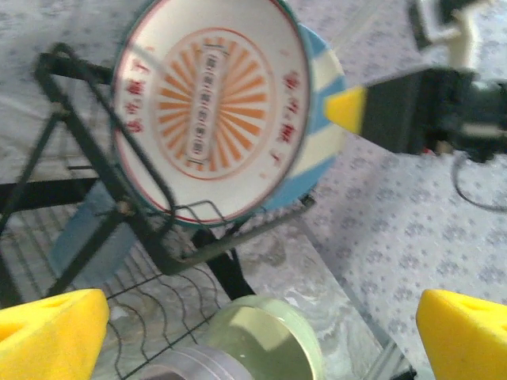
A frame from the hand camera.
Query: Work out how far left or right the pale green bowl at (257, 328) is from the claw. Answer in cm.
Result: The TCP must translate sideways to align with the pale green bowl at (257, 328), by 0.3 cm to the left.
Query: Give the along-axis distance from the fingertip plane to the dish rack at (27, 214). Answer in cm.
Result: The fingertips would draw level with the dish rack at (27, 214) after a forward move of 28.1 cm.
Query: fingertips to the pale green bowl at (257, 328), forward component along the tool axis only (cm)?
Result: The approach-axis offset between the TCP and the pale green bowl at (257, 328) is 22.9 cm.
Query: The plate at (325, 140) on the left side of the tool? Reply YES or NO.
Result: NO.
Query: How far laterally do the gripper fingers have to travel to be aligned with the dish rack at (27, 214) (cm)?
Result: The left-right offset of the dish rack at (27, 214) with respect to the end effector is 30.9 cm to the left.
Query: Report the distance the plate at (325, 140) lies ahead of the fingertips along the gripper's heading. Answer in cm.
Result: Projected onto the approach axis, the distance from the fingertips to the plate at (325, 140) comes to 20.9 cm.
